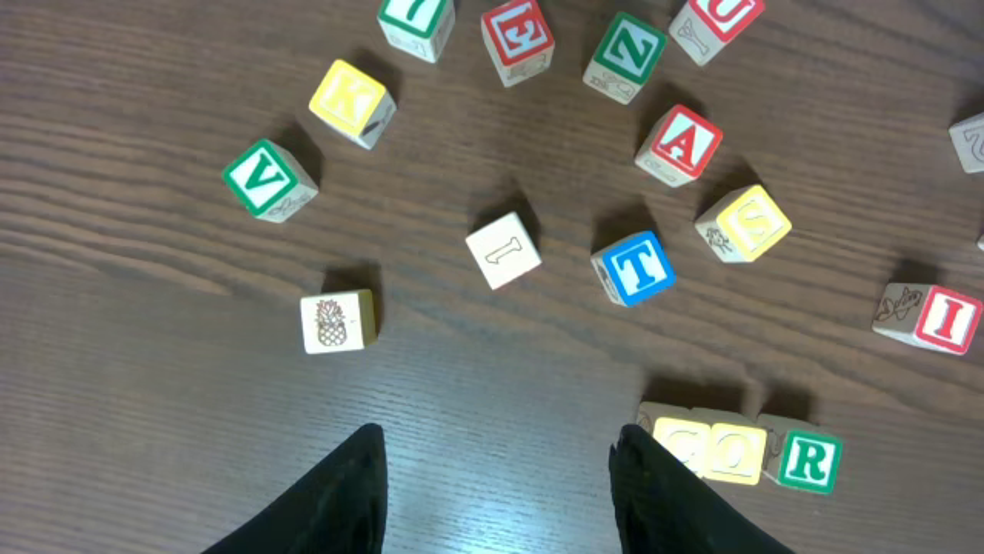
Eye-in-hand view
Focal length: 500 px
(1) Is the gripper to the right or left of the yellow-faced cube @ <354, 105> in the image?
Solution: Right
(2) Quick check: does the red-lettered cube @ <684, 139> need to move right to match the stationary gripper's horizontal position? Answer yes or no.
Solution: No
(3) Is the straight-line distance from the robot's fingertips to the blue-lettered cube @ <634, 268> more than 8 cm? Answer yes or no.
Solution: Yes
(4) Down or up in the picture: which way must the yellow-faced cube @ <354, 105> go to end up at the blue-lettered cube @ <634, 268>?
Solution: Down
